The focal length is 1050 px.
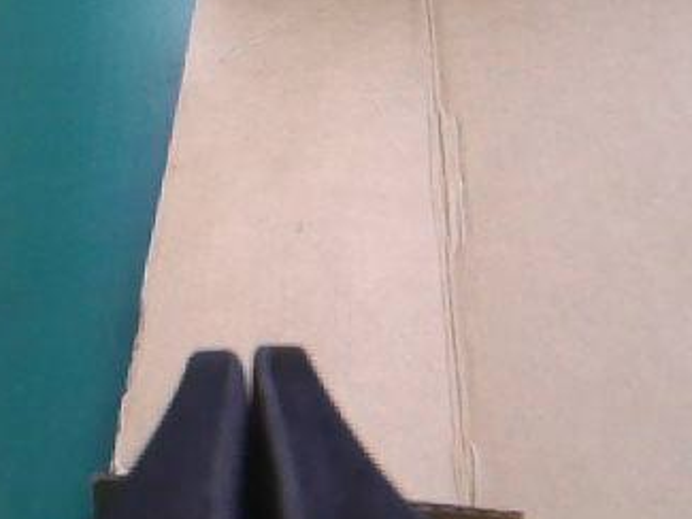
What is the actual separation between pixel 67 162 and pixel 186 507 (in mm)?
344

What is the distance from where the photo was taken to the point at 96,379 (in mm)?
335

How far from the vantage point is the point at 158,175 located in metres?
0.406

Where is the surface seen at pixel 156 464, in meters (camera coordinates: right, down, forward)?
(-0.016, 0.017, 0.091)

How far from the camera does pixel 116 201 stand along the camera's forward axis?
0.393m

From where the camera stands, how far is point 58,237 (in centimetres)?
38.0

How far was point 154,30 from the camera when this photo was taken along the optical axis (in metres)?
0.477

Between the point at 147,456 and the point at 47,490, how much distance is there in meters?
0.231

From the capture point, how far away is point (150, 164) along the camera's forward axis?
410mm

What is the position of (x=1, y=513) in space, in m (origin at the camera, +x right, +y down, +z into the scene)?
(-0.098, 0.072, 0.301)

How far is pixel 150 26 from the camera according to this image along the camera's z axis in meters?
0.478

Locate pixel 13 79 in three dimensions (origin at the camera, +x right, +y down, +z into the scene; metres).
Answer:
(-0.146, -0.079, 0.449)

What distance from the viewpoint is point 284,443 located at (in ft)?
0.312

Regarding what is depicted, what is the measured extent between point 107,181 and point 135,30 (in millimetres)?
108

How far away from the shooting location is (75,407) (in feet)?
1.075
